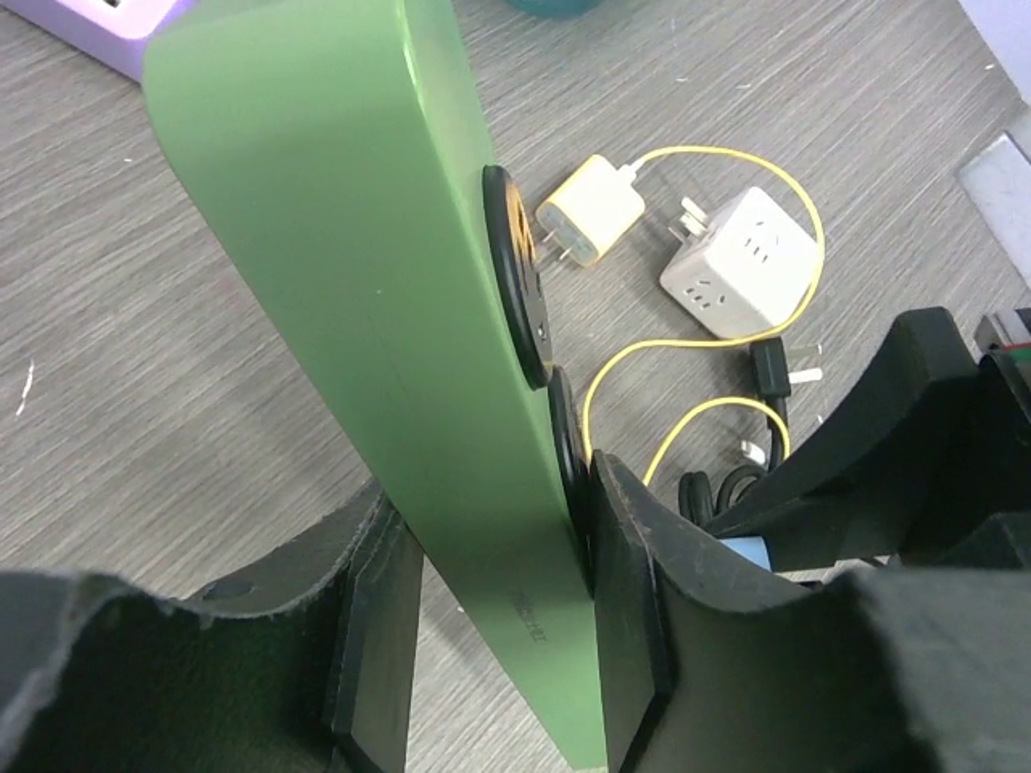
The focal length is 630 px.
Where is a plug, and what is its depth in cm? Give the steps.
Pixel: (596, 205)
Edge pixels: (566, 181), (620, 236)
Span in the image = sqrt((620 - 566)**2 + (236 - 181)**2) = 77 px
Physical span ~ 4.1 cm
Depth = focal length * physical span / span in the image = 630 * 4.1 / 77 = 33.5 cm
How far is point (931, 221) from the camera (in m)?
0.456
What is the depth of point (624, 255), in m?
0.368
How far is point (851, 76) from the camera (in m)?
0.451
